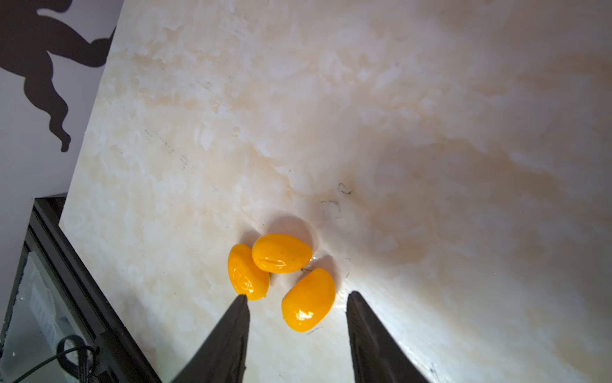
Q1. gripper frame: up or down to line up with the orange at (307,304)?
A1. Move down.

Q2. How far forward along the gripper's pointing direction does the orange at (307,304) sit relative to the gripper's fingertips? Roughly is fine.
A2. The orange at (307,304) is 2 centimeters ahead.

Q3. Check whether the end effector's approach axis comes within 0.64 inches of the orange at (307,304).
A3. nope

